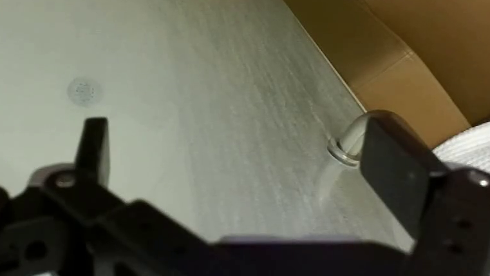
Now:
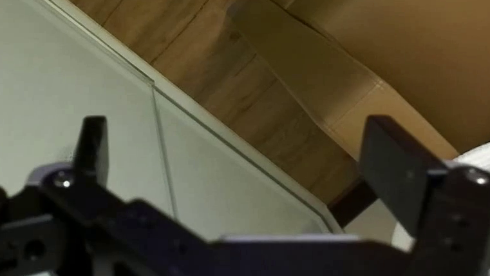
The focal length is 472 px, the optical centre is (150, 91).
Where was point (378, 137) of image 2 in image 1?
on the gripper
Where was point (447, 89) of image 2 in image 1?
[465, 61]
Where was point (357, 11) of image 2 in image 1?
out of view
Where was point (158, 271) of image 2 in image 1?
on the gripper
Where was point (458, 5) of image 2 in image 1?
out of view
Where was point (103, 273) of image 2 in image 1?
on the gripper
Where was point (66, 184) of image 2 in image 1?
on the gripper
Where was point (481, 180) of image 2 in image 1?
on the gripper
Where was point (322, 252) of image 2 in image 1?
on the gripper
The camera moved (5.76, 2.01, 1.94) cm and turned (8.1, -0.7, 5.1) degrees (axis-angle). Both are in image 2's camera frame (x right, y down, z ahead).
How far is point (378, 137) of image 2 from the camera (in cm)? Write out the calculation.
Match in image 1: it moves with the camera, so can't triangulate
Depth: about 15.3 cm
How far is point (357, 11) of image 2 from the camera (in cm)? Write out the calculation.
Match in image 1: out of view, so can't triangulate
Depth: about 83.9 cm
